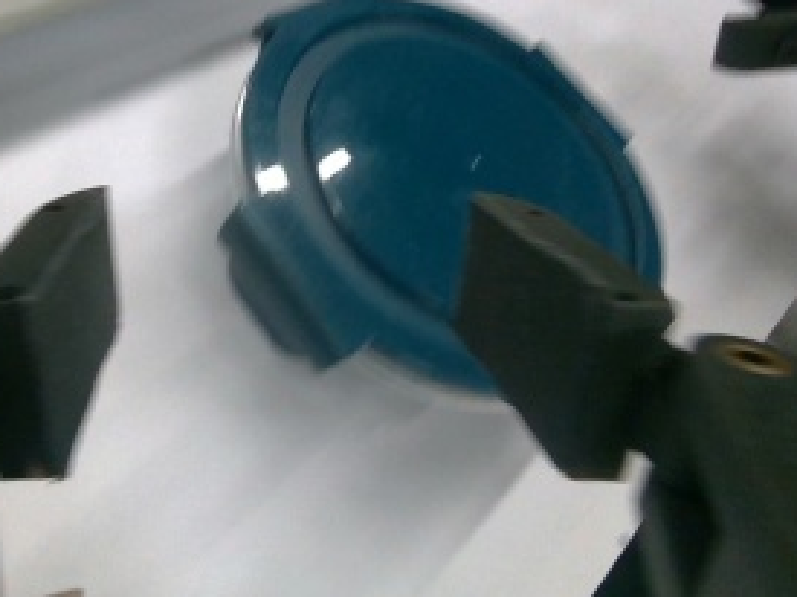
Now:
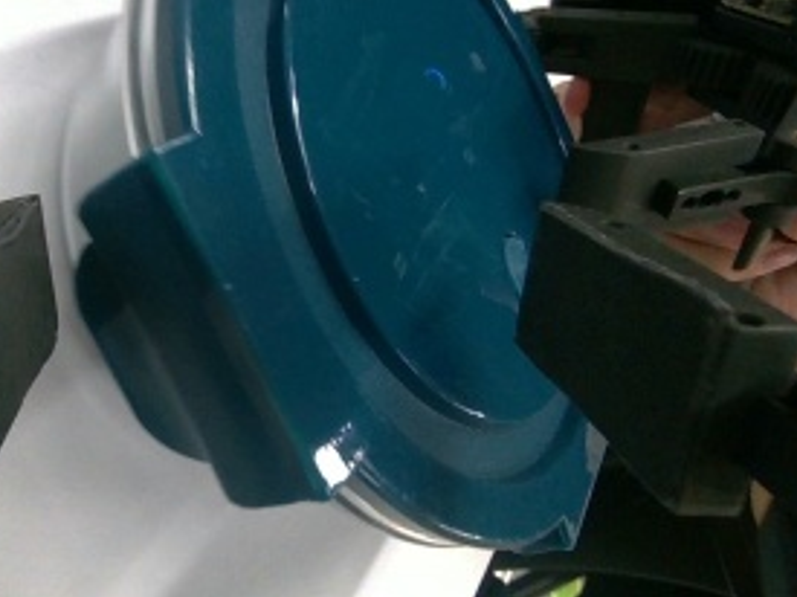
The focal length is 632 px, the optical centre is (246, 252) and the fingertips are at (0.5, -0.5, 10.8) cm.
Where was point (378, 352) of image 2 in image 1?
[403, 299]
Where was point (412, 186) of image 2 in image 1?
[429, 202]
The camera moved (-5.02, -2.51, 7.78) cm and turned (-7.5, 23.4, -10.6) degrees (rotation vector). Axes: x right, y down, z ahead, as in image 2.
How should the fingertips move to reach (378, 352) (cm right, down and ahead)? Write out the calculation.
Same point in image 1: (403, 299)
Lens distortion: small
With the camera's turn undone = (403, 299) rotated by (7.5, -23.4, 10.6) degrees = (138, 219)
Disparity in x = 138 − 378 = -240 px
Pixels from centre = 138 − 246 = -108 px
Depth = (focal length × move right − pixels from centre × move ahead) / disparity = (632 × (-5.02) − (-108) × 7.78) / (-240) = (-3172.64 − (-840.24)) / (-240) = -2332.4 / (-240) = 9.7 cm
Right of the camera = (x − centre x) × depth / focal length = (378 − 246) × 9.7 / 632 = 2.0 cm
Down from the camera = (y − centre y) × depth / focal length = (352 − 252) × 9.7 / 632 = 1.5 cm
Offset = (right, down, depth) − fingertips = (2.0, 1.5, 9.7) − (0.5, -0.5, 10.8) = (1.5, 2.0, -1.1) cm
Between the fingers? maybe
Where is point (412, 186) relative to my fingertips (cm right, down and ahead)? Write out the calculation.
Same point in image 1: (429, 202)
Lens distortion: small
With the camera's turn undone = (429, 202) rotated by (7.5, -23.4, 10.6) degrees = (181, 130)
Disparity in x = 181 − 412 = -231 px
Pixels from centre = 181 − 246 = -65 px
Depth = (focal length × move right − pixels from centre × move ahead) / disparity = (632 × (-5.02) − (-65) × 7.78) / (-231) = (-3172.64 − (-505.7)) / (-231) = -2666.94 / (-231) = 11.5 cm
Right of the camera = (x − centre x) × depth / focal length = (412 − 246) × 11.5 / 632 = 3.0 cm
Down from the camera = (y − centre y) × depth / focal length = (186 − 252) × 11.5 / 632 = -1.2 cm
Offset = (right, down, depth) − fingertips = (3.0, -1.2, 11.5) − (0.5, -0.5, 10.8) = (2.5, -0.7, 0.7) cm
Between the fingers? maybe
